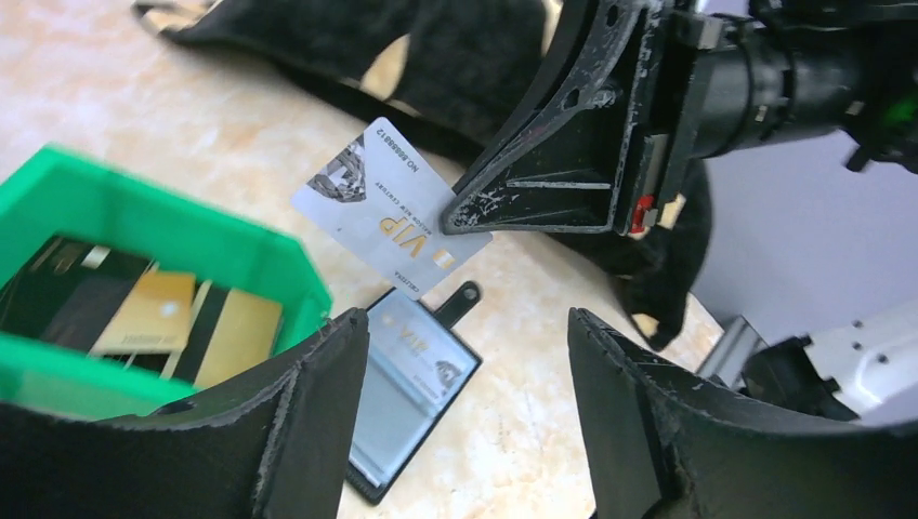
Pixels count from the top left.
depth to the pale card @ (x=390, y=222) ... 8 inches
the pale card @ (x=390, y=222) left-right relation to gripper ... left
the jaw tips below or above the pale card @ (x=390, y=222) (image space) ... below
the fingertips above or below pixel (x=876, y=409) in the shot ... above
